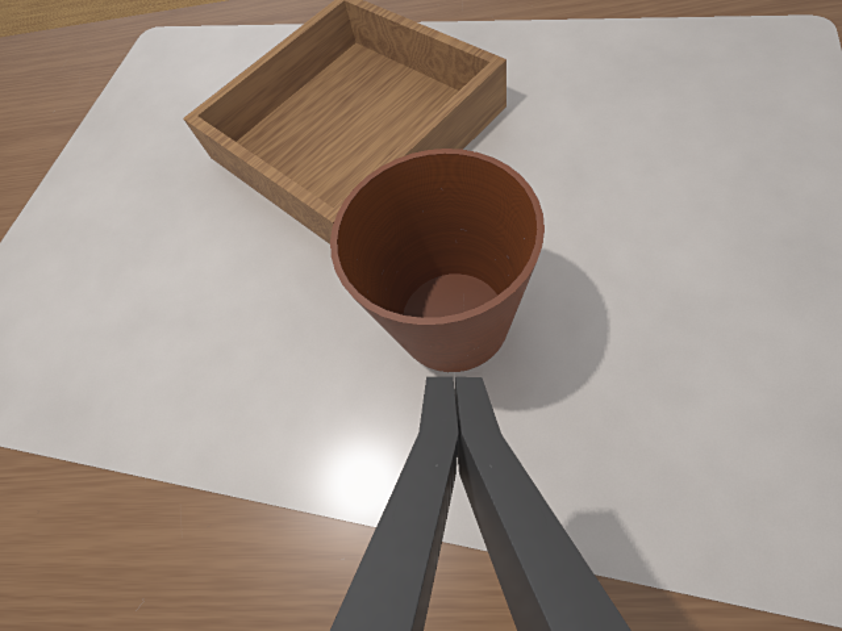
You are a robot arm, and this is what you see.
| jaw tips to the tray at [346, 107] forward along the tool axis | 0.292m |
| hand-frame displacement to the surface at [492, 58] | right: 0.037m, up: 0.092m, forward: 0.251m |
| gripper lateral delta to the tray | left: 0.067m |
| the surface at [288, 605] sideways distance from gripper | left: 0.071m |
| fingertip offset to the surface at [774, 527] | right: 0.145m, down: 0.096m, forward: 0.039m |
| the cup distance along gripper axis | 0.151m |
